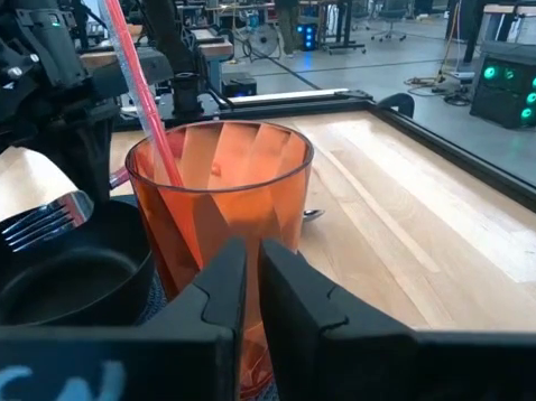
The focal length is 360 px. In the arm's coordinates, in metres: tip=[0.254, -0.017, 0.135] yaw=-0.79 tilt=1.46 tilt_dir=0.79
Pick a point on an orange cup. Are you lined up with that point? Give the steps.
Orange cup: pixel (219, 199)
Spot straight below the gripper: below the image
Offset right in the image ~ -0.010 m
Offset up in the image ~ 0.034 m
Image right, in the arm's axes = (cos(yaw), sin(yaw)) = (cos(-0.79), sin(-0.79)) = (0.704, -0.710)
Image up, in the arm's axes = (-sin(yaw), cos(yaw)) = (0.710, 0.704)
Move = offset right * image right + offset up * image up = -0.010 * (0.704, -0.710) + 0.034 * (0.710, 0.704) = (0.017, 0.031) m
New position = tip + move = (0.254, -0.017) + (0.017, 0.031) = (0.271, 0.014) m
Length of the move = sqrt(0.017**2 + 0.031**2) = 0.035 m
Lined up (within 0.02 m)? 0.035 >= 0.02, so no
